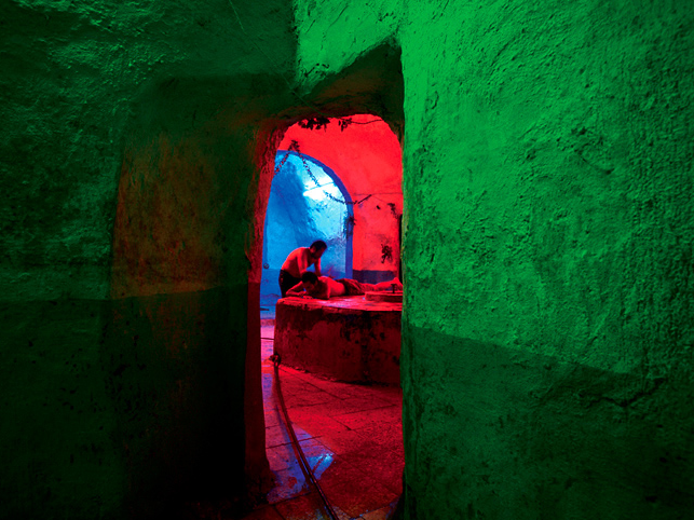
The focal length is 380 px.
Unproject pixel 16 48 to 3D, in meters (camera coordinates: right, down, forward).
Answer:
(-1.35, -0.87, 1.54)

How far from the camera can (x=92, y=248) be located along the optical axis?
5.38 ft

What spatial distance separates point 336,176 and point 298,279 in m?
3.81

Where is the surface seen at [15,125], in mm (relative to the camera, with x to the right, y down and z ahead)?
(-1372, -556, 1553)

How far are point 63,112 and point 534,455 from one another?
7.04ft

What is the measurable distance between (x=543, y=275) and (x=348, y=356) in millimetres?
4052

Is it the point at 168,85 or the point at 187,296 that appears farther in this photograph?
the point at 187,296

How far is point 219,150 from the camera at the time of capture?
2.36 meters

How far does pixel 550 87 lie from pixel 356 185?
9.58 metres

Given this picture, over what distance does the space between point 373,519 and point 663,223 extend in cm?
210

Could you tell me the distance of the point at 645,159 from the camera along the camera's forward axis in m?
0.85

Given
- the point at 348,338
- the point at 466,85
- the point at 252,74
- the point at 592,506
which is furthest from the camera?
the point at 348,338

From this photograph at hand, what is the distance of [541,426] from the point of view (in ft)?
3.34

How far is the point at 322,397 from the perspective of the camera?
13.9 feet

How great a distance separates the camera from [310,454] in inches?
115

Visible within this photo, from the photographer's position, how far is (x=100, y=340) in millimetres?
1648

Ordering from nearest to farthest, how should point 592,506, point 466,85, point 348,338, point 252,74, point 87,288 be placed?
point 592,506
point 466,85
point 87,288
point 252,74
point 348,338

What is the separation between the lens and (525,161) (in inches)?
42.3

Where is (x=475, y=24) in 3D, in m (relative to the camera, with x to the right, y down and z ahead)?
(0.40, -0.74, 1.21)

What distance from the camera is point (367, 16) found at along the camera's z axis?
1.66 meters

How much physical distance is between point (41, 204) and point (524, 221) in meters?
1.87

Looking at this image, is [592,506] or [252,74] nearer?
[592,506]

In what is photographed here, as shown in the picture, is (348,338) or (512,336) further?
(348,338)
